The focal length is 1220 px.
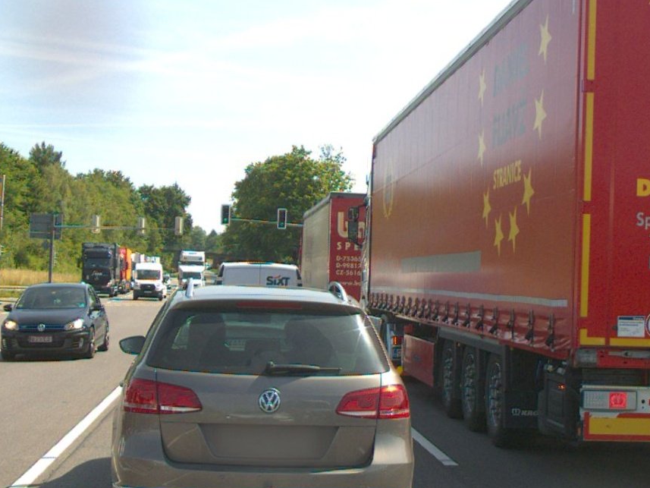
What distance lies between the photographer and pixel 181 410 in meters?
6.52

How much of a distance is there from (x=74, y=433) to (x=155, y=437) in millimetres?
5849

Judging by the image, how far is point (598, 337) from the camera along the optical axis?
29.0ft

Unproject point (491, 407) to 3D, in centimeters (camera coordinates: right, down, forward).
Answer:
(167, 156, 1229)

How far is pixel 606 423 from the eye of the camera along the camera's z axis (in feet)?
29.5

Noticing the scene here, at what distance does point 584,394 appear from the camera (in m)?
8.96

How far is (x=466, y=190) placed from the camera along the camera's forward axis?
532 inches

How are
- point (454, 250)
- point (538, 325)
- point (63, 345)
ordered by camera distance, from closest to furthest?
point (538, 325) → point (454, 250) → point (63, 345)

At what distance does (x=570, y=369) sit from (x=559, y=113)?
1942mm

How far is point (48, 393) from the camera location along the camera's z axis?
16.2 m

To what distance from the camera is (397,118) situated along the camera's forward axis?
753 inches

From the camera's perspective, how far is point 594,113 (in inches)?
350

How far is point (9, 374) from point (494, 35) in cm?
1083

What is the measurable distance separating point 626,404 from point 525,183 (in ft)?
7.78

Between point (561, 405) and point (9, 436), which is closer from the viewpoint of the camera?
point (561, 405)

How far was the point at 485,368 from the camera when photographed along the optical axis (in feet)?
41.0

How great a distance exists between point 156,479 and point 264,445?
58 centimetres

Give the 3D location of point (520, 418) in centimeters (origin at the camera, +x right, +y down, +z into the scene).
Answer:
(179, 152, 1122)

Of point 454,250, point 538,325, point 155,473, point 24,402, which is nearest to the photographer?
point 155,473

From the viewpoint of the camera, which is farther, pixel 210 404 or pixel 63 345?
pixel 63 345

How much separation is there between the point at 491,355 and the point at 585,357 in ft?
12.3

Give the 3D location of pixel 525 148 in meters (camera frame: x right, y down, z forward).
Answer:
(1.74, -0.79, 10.75)

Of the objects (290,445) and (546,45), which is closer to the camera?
(290,445)
